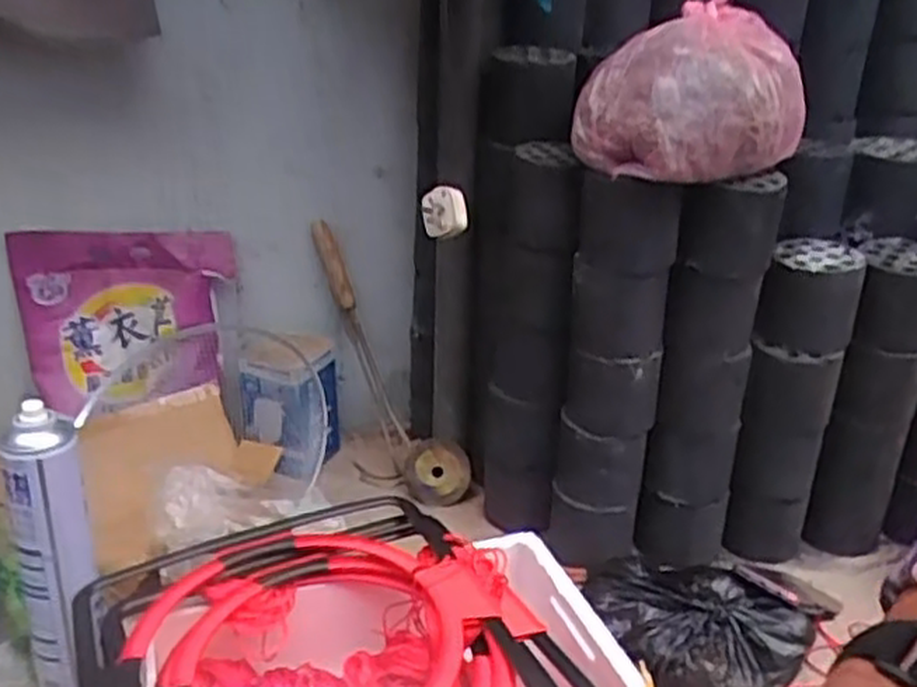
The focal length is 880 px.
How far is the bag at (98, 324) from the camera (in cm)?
123.0
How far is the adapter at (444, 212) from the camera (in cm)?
87.6
